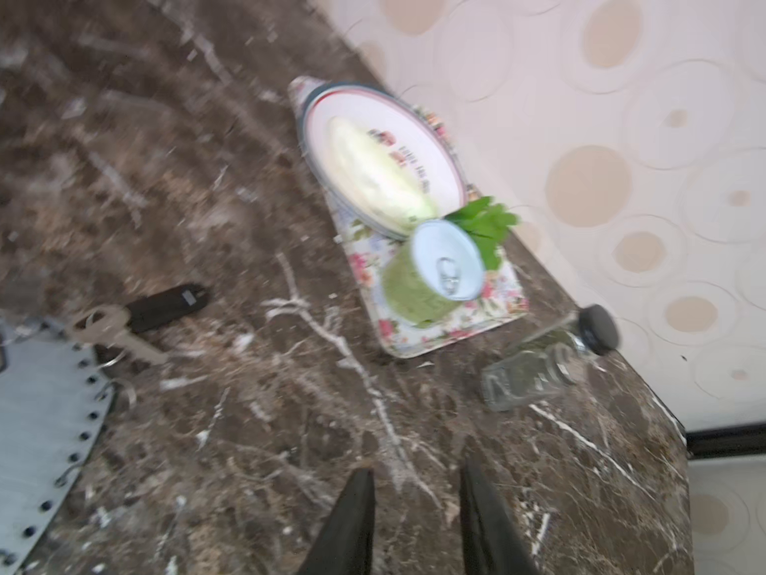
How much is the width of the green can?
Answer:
around 69 millimetres
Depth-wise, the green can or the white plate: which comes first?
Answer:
the green can
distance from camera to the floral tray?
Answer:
around 398 millimetres
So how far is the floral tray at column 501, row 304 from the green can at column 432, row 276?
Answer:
around 160 millimetres
